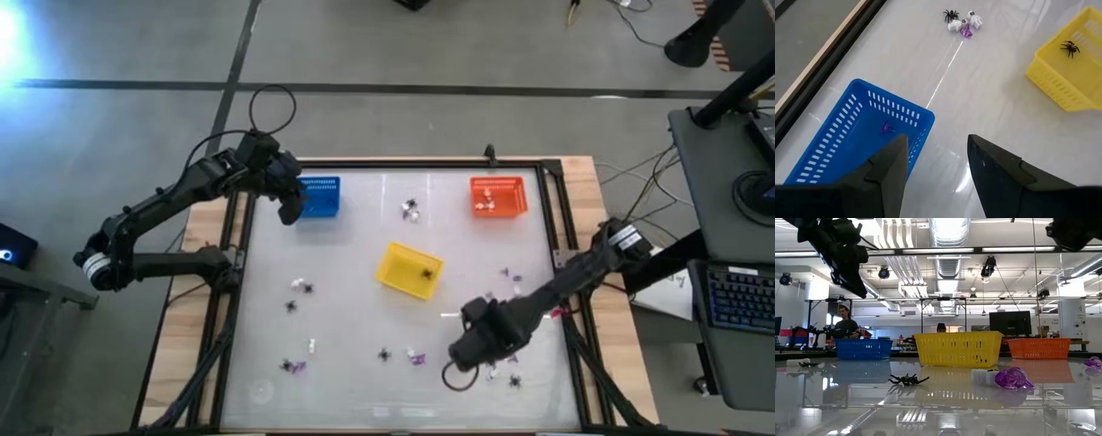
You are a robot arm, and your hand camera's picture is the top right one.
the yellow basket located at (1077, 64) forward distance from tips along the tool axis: 25.6cm
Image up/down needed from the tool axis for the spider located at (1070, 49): Up
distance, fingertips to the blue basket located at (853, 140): 20.0cm
